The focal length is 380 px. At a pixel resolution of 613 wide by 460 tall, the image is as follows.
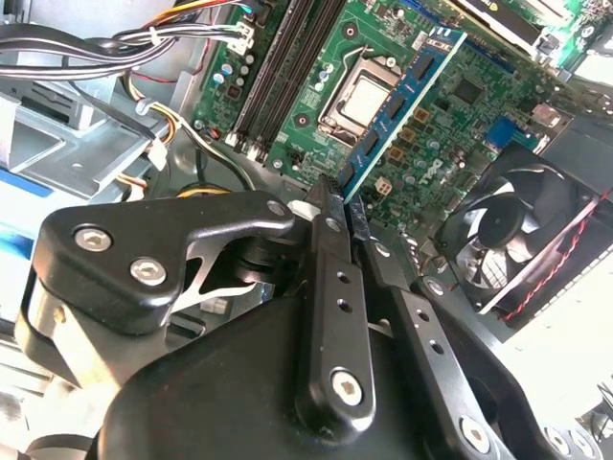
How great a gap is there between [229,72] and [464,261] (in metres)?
0.22

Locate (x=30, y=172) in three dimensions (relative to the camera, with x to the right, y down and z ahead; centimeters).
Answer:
(-13.3, -2.6, 18.1)

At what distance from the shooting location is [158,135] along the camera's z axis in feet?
0.90

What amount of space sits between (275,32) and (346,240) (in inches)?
8.29

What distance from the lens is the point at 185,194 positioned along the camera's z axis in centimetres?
30.3

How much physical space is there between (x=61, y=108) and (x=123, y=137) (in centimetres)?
11.1

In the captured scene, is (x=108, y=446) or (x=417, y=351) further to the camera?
(x=417, y=351)

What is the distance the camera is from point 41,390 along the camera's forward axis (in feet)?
1.67

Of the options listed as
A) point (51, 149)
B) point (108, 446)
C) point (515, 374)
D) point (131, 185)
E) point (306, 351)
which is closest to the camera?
point (108, 446)

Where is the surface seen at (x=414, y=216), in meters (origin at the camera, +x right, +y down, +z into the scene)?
(0.102, -0.010, 0.357)

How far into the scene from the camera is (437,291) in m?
0.12

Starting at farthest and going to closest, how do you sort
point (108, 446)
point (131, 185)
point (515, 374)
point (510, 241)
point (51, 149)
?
1. point (131, 185)
2. point (510, 241)
3. point (51, 149)
4. point (515, 374)
5. point (108, 446)

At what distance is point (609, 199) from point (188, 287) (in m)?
0.21

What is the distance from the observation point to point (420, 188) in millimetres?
342

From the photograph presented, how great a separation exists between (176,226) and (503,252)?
0.706 feet

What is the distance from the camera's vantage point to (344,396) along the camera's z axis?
65 mm

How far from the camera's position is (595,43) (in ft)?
0.92

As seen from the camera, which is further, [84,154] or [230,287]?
[84,154]

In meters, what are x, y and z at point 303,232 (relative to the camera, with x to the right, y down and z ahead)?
(-0.001, 0.002, 0.124)

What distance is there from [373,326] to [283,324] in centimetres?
2.6

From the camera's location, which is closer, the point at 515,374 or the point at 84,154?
the point at 515,374

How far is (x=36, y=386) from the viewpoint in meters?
0.51

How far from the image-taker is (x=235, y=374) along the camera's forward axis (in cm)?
6.7
